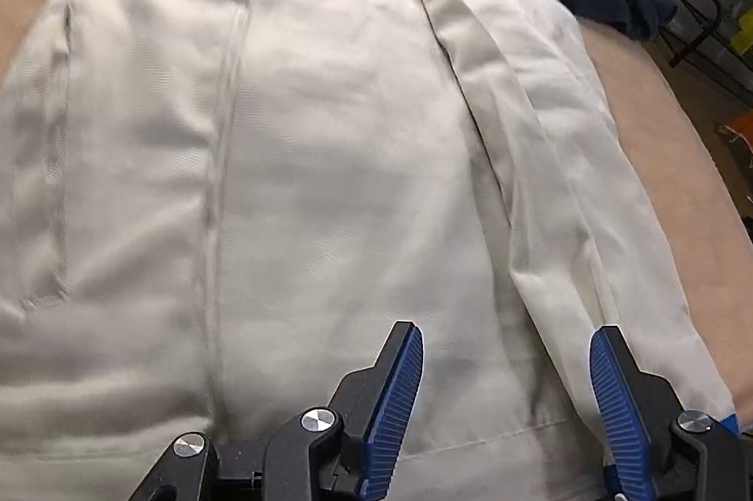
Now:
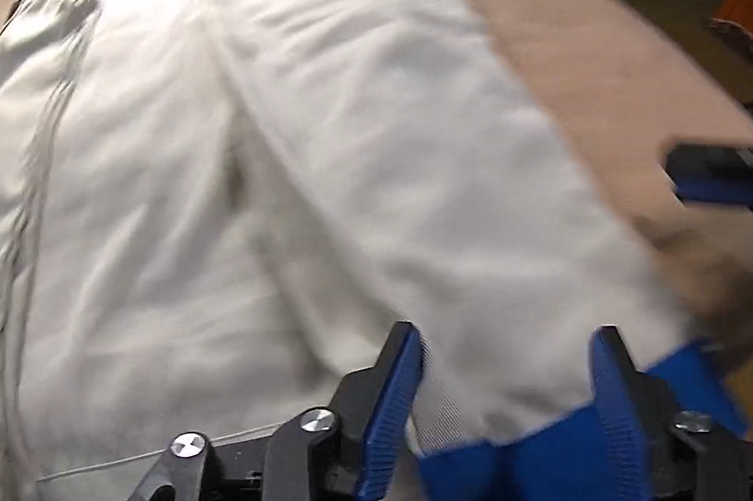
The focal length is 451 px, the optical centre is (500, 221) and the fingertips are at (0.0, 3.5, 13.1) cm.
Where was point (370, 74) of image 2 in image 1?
[558, 154]
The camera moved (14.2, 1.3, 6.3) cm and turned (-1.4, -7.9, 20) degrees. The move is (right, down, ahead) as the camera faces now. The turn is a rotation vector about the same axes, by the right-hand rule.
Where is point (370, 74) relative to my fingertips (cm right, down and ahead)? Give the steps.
In image 1: (558, 154)
Lens distortion: small
With the camera's turn undone = (558, 154) rotated by (1.4, 7.9, -20) degrees = (592, 114)
Disparity in x = 592 - 370 = 222 px
Pixels from centre = 592 - 500 = 92 px
Depth = (focal length · move right - pixels from centre · move ahead) / disparity = (451 · 14.2 - 92 · 6.3) / 222 = (6404.2 - 579.6) / 222 = 5824.6 / 222 = 26.2 cm
Right of the camera ≈ -8.1 cm
Down from the camera ≈ -9.2 cm
Offset = (right, down, depth) - fingertips = (-8.1, -9.2, 26.2) - (0.0, 3.5, 13.1) = (-8.1, -12.7, 13.1) cm
Between the fingers? no
